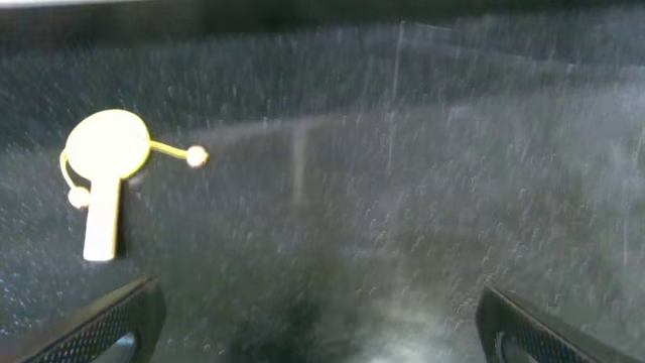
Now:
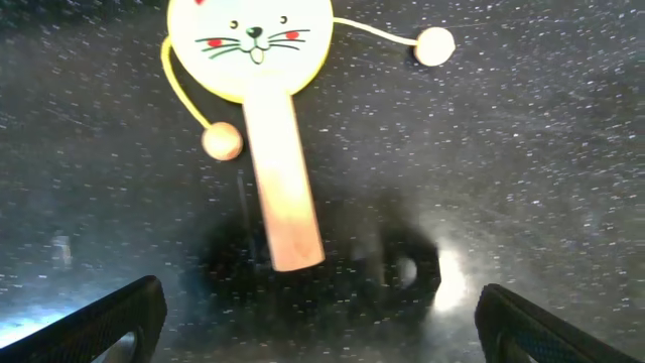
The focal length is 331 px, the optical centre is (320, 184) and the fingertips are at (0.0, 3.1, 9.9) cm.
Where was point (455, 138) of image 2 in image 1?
[208, 200]
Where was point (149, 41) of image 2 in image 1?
[55, 158]
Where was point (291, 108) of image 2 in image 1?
[119, 185]
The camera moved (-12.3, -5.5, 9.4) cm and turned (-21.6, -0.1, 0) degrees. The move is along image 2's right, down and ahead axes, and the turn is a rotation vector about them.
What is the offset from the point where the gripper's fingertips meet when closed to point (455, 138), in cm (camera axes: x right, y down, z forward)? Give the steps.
Match in image 1: (208, 200)
Lens distortion: small
With the camera's turn undone = (208, 200) rotated by (21.6, 0.1, 0) degrees = (202, 71)
Parallax in x = 202 - 455 = -253 px
Pixels from centre = 202 - 320 = -118 px
Depth = (focal length × move right - pixels from centre × move ahead) / parallax = (331 × (-12.3) - (-118) × 9.4) / (-253) = (-4071.3 - (-1109.2)) / (-253) = -2962.1 / (-253) = 11.7 cm
Right of the camera = (x - centre x) × depth / focal length = (455 - 320) × 11.7 / 331 = 4.8 cm
Down from the camera = (y - centre y) × depth / focal length = (138 - 184) × 11.7 / 331 = -1.6 cm
Offset = (right, down, depth) - fingertips = (4.8, -1.6, 11.7) - (0.0, 3.1, 9.9) = (4.8, -4.7, 1.8) cm
Between the fingers? no
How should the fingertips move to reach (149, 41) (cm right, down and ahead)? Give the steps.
Match in image 1: (55, 158)
Lens distortion: small
With the camera's turn undone = (55, 158) rotated by (21.6, 0.1, 0) degrees = (27, 22)
Parallax in x = 27 - 149 = -122 px
Pixels from centre = 27 - 320 = -293 px
Depth = (focal length × move right - pixels from centre × move ahead) / parallax = (331 × (-12.3) - (-293) × 9.4) / (-122) = (-4071.3 - (-2754.2)) / (-122) = -1317.1 / (-122) = 10.8 cm
Right of the camera = (x - centre x) × depth / focal length = (149 - 320) × 10.8 / 331 = -5.6 cm
Down from the camera = (y - centre y) × depth / focal length = (41 - 184) × 10.8 / 331 = -4.7 cm
Offset = (right, down, depth) - fingertips = (-5.6, -4.7, 10.8) - (0.0, 3.1, 9.9) = (-5.6, -7.8, 0.9) cm
Between the fingers? no
